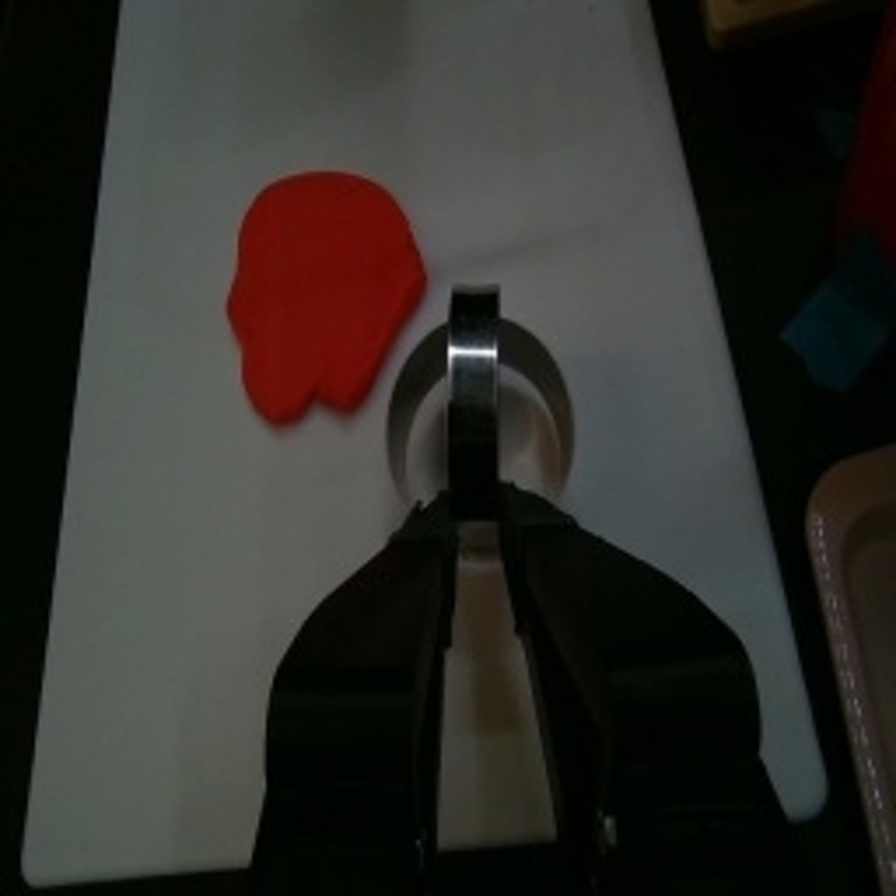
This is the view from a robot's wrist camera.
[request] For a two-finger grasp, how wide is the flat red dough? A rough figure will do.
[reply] about 8 cm
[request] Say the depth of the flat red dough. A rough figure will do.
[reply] about 22 cm
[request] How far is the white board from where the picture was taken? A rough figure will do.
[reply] about 22 cm
